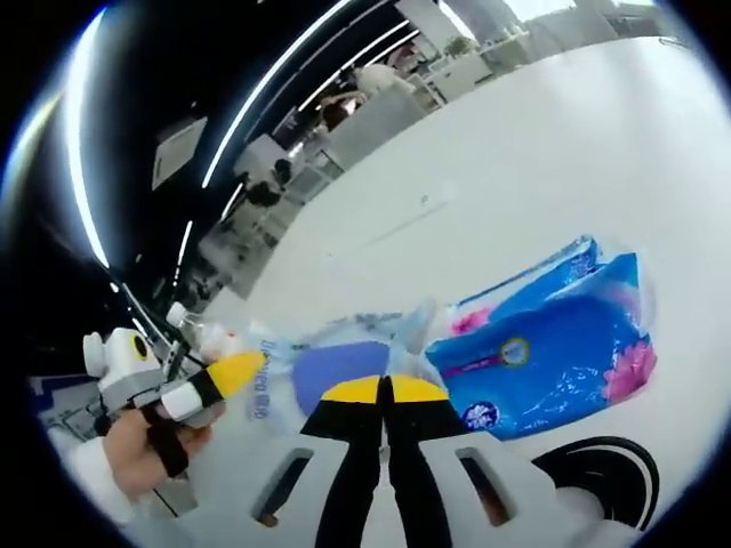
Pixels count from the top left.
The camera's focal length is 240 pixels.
**Give the depth of the blue tissue pack at column 548, row 355 relative to the camera.**
103 mm

**Along the viewing direction, how far away is the bag at column 344, row 370?**
195 mm

**which one closer to camera, the spot at column 431, row 293 or the spot at column 546, row 353?**
the spot at column 546, row 353

